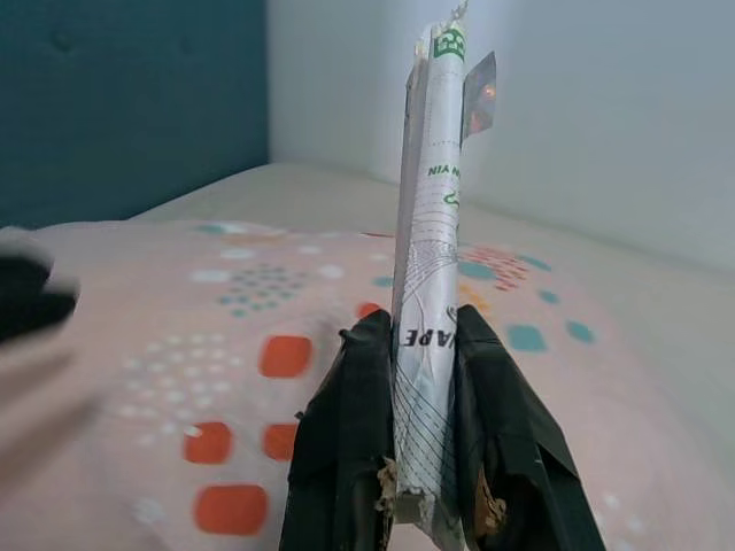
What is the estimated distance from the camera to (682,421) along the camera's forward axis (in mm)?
284

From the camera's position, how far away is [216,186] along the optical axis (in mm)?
881

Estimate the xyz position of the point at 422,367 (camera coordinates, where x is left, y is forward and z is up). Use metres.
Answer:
(-0.009, 0.082, -0.017)

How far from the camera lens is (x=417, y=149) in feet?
0.40

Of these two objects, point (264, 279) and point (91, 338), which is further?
point (264, 279)

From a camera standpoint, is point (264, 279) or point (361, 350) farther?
point (264, 279)

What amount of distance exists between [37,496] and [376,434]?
237mm

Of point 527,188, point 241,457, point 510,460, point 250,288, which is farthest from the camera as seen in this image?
point 527,188

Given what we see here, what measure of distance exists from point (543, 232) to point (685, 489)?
0.64 metres

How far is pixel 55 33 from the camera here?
59.4 centimetres

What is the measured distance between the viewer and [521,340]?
290mm

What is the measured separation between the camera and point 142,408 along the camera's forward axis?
23.7 cm

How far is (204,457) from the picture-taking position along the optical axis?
0.750 ft

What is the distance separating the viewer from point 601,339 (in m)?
0.32

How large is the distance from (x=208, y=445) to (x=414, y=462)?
18.8 centimetres

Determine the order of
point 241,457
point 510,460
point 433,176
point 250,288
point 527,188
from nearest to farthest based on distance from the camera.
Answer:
point 510,460 → point 433,176 → point 241,457 → point 250,288 → point 527,188

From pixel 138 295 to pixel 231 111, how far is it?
2.292ft

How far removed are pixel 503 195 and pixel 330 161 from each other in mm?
364

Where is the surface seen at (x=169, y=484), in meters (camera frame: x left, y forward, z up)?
(0.097, 0.223, -0.104)

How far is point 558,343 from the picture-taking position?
0.30 meters

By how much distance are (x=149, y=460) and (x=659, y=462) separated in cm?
26.3

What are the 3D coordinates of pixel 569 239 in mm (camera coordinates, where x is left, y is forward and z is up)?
(-351, 823, 54)

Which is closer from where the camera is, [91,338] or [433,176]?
[433,176]
